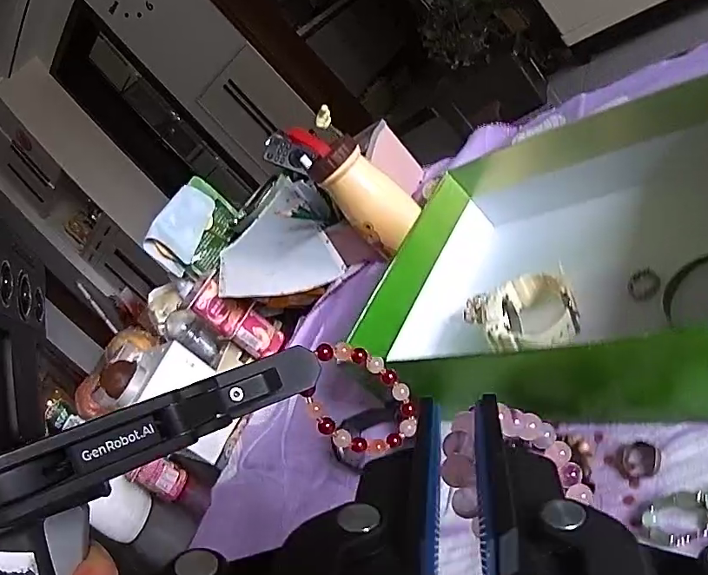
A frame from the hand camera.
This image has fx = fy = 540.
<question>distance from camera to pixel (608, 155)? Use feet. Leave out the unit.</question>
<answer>1.2</answer>
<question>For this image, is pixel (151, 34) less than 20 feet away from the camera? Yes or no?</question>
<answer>Yes</answer>
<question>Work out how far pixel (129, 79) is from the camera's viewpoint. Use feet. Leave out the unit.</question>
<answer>12.3</answer>
